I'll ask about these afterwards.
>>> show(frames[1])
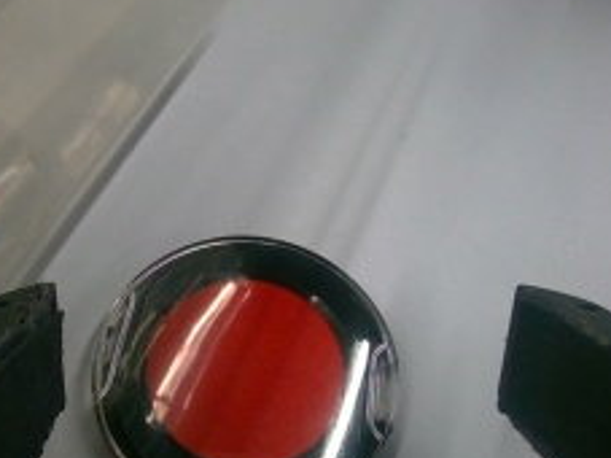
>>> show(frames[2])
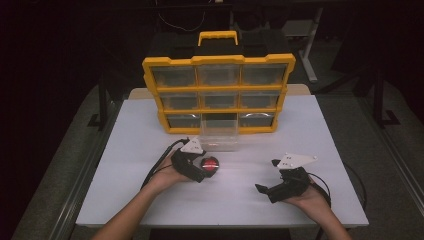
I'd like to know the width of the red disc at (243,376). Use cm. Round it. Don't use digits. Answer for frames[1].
four centimetres

